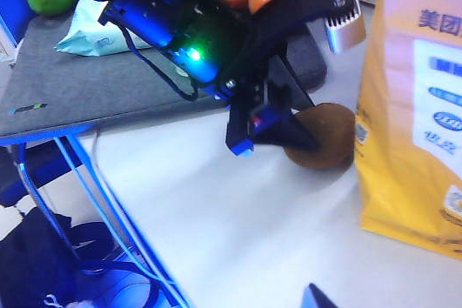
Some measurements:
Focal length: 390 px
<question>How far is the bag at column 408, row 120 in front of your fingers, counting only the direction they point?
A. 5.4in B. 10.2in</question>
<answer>A.</answer>
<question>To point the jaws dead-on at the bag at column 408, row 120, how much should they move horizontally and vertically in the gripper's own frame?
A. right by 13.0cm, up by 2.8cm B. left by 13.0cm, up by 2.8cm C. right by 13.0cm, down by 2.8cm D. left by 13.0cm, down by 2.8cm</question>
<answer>C.</answer>
